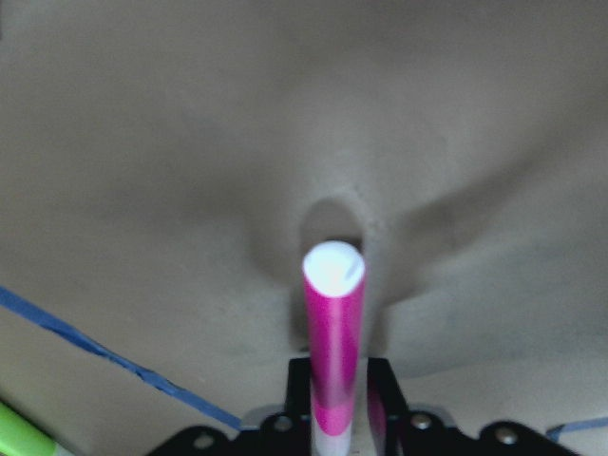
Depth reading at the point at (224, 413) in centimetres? 19.4
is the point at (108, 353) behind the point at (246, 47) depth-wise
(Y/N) Y
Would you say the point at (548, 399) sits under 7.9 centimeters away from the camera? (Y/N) N
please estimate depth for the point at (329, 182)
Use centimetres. 9.9
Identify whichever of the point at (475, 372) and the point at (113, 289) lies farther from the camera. point at (475, 372)
